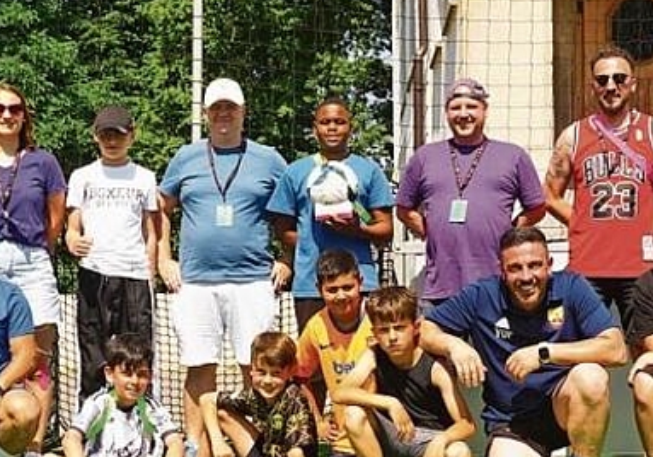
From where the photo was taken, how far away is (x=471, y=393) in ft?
20.5

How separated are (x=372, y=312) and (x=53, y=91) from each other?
17.2 m

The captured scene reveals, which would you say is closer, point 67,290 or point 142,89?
point 67,290

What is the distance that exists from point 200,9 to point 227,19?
11.8 meters

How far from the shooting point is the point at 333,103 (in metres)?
6.10

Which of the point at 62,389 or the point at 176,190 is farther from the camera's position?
the point at 62,389

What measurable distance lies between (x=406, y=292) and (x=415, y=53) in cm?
1122

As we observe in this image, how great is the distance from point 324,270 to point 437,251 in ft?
2.00

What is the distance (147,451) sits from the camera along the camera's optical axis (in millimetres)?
5429

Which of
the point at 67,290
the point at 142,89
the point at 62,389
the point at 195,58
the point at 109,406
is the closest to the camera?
the point at 109,406

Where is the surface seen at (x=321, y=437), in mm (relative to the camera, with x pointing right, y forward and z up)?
(-21, 5716, -870)

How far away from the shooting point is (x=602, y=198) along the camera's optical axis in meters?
5.77

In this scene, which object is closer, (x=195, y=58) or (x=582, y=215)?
(x=582, y=215)

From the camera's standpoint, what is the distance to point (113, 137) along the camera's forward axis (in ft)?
20.4

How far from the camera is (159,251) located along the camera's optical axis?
6397 millimetres

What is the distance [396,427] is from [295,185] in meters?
1.41

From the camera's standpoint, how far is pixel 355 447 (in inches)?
203

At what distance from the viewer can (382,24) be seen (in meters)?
22.6

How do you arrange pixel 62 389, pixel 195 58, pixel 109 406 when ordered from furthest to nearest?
pixel 195 58 > pixel 62 389 > pixel 109 406

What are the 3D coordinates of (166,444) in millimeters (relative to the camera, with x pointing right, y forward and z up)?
(-627, 5370, -843)

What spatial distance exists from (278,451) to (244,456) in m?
0.18

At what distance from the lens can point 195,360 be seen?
19.8 ft

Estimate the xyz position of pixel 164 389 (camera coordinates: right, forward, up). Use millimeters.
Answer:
(-939, 7962, -934)
